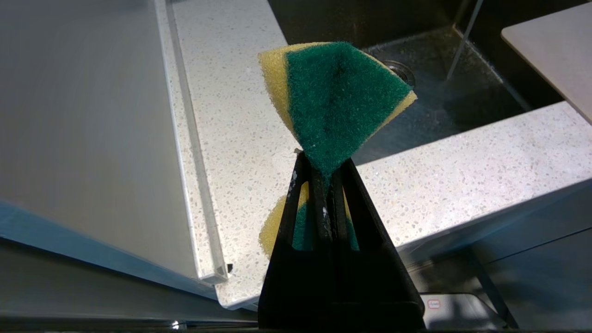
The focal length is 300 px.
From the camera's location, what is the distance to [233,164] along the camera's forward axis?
0.36 m

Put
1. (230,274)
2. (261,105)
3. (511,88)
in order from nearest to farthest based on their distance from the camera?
(230,274) → (261,105) → (511,88)

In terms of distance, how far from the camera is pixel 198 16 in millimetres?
505

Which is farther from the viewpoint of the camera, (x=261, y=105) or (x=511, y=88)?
(x=511, y=88)

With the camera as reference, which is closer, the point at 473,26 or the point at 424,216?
the point at 424,216

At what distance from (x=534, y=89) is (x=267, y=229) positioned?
2.169ft

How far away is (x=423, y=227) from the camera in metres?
0.31

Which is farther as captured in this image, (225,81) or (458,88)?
(458,88)

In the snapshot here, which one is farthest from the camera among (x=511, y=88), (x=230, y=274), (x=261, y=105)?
(x=511, y=88)

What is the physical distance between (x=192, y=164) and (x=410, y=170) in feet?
0.78

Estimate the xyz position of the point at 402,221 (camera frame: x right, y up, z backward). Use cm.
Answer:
(11.0, -5.2, -31.1)

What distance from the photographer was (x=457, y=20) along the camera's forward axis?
752mm

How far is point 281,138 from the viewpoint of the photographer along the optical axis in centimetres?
37.4

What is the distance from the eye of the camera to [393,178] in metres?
0.33

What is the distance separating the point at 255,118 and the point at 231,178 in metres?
0.09

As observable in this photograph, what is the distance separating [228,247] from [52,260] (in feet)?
0.56

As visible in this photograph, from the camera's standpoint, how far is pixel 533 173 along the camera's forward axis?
0.32 metres

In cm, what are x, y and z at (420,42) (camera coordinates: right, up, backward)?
(31.5, 32.8, -76.3)

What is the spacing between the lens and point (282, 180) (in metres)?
0.35

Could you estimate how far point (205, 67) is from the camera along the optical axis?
1.450 ft

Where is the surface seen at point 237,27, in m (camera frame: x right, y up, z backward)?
(-0.096, 0.235, -0.488)

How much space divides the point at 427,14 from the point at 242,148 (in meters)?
0.63

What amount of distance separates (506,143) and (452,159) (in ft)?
0.22
